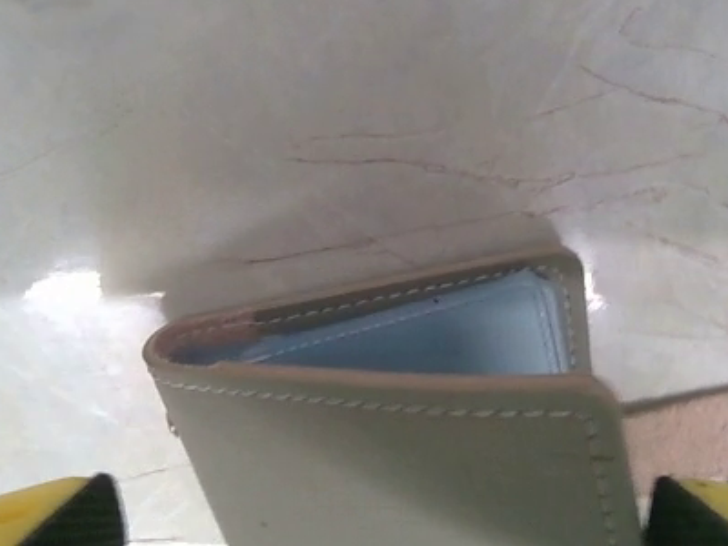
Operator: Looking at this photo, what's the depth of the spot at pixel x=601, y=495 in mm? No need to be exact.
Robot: about 78 millimetres
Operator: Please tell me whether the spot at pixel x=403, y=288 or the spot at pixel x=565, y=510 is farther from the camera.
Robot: the spot at pixel x=403, y=288
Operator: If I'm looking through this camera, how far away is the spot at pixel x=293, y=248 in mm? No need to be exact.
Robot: about 126 millimetres
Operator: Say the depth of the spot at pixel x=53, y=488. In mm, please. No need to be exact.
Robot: about 85 millimetres
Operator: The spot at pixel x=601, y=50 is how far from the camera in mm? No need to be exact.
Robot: about 116 millimetres
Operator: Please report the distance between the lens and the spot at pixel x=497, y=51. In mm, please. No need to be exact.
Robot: about 114 millimetres
